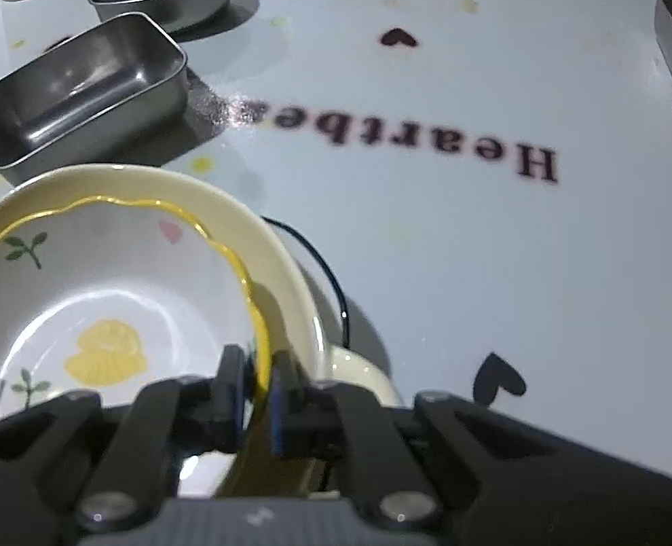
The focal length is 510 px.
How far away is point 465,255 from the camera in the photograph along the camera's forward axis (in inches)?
9.80

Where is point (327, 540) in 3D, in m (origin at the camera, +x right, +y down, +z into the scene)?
(0.000, 0.031, 0.053)

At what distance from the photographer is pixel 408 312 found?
234mm

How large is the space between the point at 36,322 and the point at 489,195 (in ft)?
0.77

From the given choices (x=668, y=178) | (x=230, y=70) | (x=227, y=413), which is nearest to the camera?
(x=227, y=413)

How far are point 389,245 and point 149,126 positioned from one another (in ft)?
0.51

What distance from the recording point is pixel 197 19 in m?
0.34

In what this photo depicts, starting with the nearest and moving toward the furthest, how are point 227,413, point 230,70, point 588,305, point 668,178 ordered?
1. point 227,413
2. point 588,305
3. point 668,178
4. point 230,70

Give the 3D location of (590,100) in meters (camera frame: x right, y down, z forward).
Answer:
(0.182, -0.115, 0.307)

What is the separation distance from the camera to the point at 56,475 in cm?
6.1

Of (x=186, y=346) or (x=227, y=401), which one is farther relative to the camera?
(x=186, y=346)

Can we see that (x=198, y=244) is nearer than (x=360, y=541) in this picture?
No

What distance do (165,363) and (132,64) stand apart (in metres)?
0.24

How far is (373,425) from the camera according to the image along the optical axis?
0.276 ft

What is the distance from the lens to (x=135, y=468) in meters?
0.06

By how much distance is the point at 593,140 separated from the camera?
0.29 metres

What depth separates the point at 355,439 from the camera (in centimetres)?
7.9

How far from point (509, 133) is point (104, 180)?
23.1 cm

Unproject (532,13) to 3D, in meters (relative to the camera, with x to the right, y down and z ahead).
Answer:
(0.172, -0.211, 0.362)

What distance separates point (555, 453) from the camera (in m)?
0.07

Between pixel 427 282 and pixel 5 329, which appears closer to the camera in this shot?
pixel 5 329

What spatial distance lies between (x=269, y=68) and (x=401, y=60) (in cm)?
9.2

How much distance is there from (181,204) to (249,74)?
18.4 centimetres
